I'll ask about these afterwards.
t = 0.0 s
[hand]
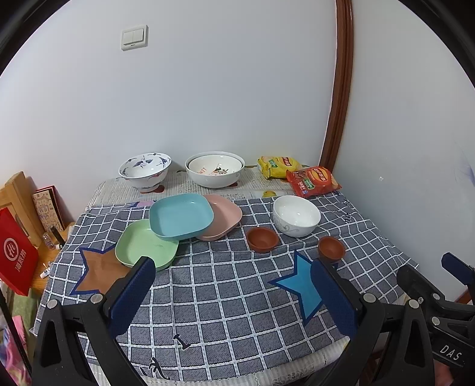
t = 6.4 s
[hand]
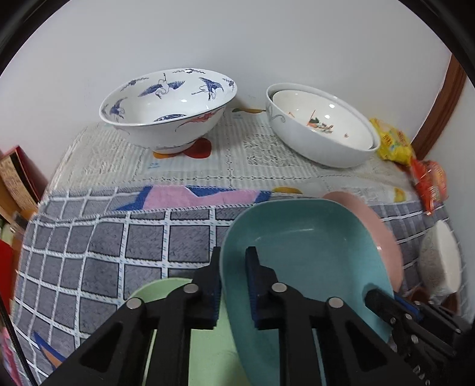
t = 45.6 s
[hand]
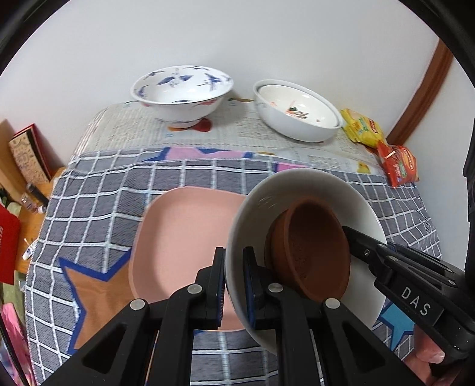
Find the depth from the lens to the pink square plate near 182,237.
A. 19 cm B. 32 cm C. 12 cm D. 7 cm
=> A. 19 cm
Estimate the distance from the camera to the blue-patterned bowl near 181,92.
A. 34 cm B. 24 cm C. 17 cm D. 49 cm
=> A. 34 cm
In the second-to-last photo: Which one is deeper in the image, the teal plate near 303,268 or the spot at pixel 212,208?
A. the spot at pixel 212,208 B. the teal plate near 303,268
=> A. the spot at pixel 212,208
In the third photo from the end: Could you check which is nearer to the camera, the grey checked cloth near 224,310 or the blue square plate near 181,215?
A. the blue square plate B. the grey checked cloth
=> B. the grey checked cloth
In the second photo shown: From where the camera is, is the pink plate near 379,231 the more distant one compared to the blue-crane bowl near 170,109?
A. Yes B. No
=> B. No
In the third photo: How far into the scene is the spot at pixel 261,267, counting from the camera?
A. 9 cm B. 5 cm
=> A. 9 cm
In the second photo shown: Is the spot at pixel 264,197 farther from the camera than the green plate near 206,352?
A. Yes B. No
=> A. Yes
